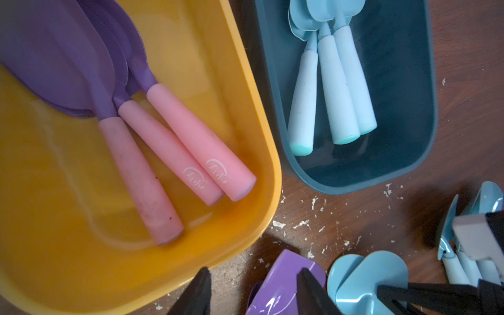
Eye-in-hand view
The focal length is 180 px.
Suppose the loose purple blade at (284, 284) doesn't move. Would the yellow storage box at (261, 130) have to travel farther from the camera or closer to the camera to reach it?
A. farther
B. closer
A.
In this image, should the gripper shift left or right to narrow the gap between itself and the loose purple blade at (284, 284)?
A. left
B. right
B.
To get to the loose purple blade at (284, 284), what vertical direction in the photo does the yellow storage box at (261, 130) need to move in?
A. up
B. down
B.
